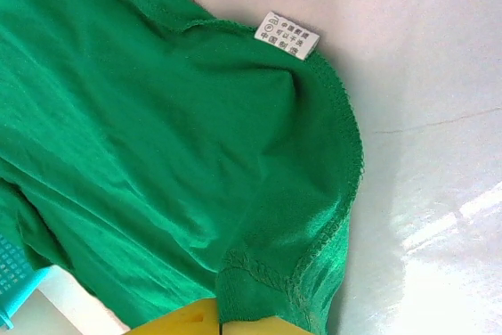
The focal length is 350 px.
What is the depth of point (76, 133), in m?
0.278
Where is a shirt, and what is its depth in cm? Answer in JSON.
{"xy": [128, 137], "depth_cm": 23.8}
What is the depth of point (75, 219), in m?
0.389
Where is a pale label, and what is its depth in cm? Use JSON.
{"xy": [287, 35], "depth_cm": 13.9}
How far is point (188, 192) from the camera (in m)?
0.232
